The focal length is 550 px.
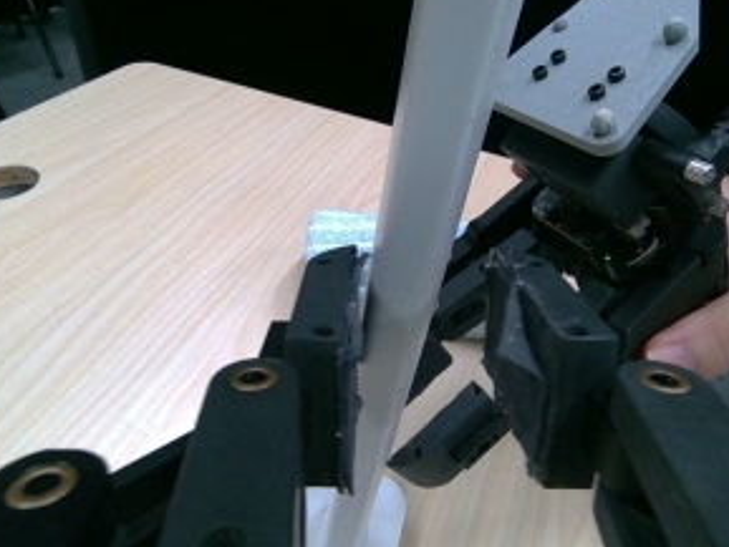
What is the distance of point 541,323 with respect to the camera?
3.18 inches

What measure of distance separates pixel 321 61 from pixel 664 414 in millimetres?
1204

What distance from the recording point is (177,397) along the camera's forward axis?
29.7 cm

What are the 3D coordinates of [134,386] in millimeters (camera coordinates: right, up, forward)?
(-124, -62, 300)

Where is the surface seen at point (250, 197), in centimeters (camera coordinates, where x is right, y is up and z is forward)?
(-9.0, 6.0, 43.8)

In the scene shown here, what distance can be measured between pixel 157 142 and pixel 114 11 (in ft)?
3.769

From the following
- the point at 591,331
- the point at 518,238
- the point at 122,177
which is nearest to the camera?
the point at 591,331

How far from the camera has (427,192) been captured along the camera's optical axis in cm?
8.3

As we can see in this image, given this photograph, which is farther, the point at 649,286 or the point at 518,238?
the point at 518,238

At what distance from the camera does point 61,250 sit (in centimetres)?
37.7

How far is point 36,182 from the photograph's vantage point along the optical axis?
439 mm

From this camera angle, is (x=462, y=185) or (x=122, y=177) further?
(x=122, y=177)

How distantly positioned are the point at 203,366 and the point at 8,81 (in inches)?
82.12

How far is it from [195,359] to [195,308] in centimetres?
4.0

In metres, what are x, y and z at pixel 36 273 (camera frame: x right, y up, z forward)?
(-0.213, 0.000, 0.359)

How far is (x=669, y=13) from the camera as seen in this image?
0.451 ft

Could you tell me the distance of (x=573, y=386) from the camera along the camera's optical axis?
2.91 inches

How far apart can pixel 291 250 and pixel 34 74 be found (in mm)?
2054

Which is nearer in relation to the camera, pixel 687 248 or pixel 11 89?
pixel 687 248

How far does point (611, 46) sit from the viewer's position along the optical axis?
14.1 cm

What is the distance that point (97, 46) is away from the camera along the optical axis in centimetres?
149.0

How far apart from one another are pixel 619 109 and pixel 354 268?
79 millimetres

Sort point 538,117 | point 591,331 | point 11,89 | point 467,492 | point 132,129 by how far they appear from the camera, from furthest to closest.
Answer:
point 11,89, point 132,129, point 467,492, point 538,117, point 591,331
